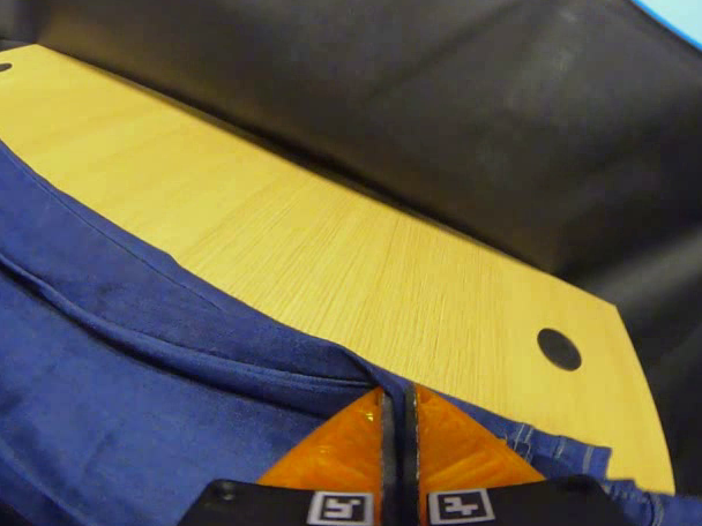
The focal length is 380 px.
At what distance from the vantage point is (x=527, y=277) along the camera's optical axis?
0.402 meters

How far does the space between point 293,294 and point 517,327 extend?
0.208 metres

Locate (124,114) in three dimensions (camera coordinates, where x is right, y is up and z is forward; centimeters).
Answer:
(-28.5, 19.0, 35.3)

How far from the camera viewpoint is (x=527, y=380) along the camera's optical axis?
262 millimetres

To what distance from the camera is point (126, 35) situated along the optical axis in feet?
1.054

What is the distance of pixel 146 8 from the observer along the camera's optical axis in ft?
0.938

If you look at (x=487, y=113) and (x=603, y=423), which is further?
(x=487, y=113)

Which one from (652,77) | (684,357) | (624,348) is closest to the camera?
(652,77)

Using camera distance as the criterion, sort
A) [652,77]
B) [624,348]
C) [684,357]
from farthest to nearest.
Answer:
[684,357] → [624,348] → [652,77]

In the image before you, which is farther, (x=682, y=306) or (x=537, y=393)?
(x=682, y=306)

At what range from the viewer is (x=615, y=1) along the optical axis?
0.179 meters

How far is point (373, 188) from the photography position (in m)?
0.409

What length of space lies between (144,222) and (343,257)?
166 mm

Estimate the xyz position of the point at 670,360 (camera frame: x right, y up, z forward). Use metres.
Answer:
(0.580, -0.234, 0.476)

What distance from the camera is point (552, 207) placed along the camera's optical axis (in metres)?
0.352

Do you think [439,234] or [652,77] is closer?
[652,77]

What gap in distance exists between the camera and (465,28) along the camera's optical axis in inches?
9.55

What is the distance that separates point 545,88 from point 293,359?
31.9 cm

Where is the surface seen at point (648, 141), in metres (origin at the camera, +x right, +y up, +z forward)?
(0.300, 0.135, 0.265)

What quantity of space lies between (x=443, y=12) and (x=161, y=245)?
0.310 meters

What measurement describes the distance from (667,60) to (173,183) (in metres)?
0.486

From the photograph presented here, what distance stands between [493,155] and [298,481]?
13.49 inches

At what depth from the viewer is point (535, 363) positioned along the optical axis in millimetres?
281
